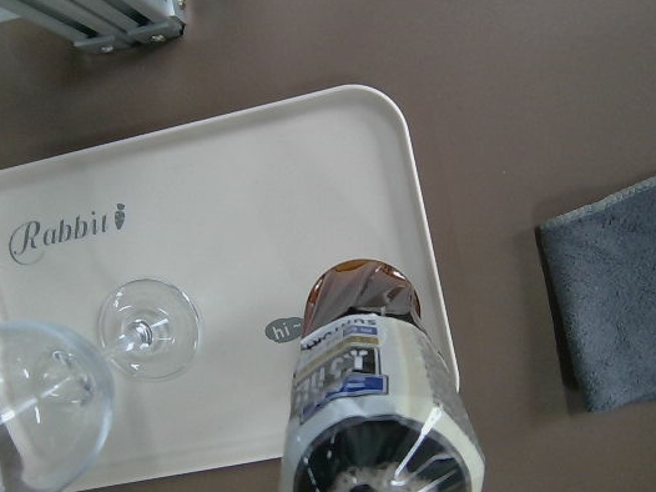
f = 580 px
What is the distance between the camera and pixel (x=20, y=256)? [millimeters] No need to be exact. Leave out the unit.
393
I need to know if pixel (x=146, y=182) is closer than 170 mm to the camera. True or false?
false
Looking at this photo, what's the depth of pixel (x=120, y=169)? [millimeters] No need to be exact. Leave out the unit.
380
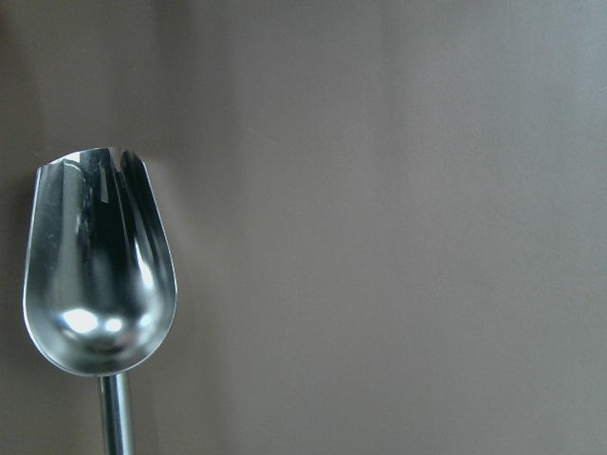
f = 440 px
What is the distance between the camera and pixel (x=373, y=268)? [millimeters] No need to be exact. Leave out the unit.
323
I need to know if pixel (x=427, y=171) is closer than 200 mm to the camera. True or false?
false
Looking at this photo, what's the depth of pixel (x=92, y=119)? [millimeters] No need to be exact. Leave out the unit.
300
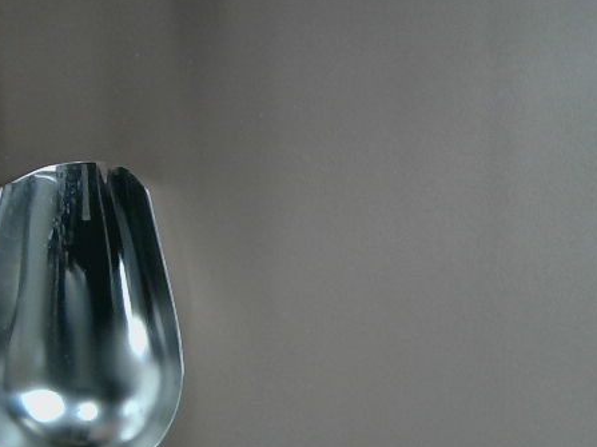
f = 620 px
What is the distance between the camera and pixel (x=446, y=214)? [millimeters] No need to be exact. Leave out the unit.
312
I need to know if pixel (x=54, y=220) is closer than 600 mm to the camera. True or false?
true
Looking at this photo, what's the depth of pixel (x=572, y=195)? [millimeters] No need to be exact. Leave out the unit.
314
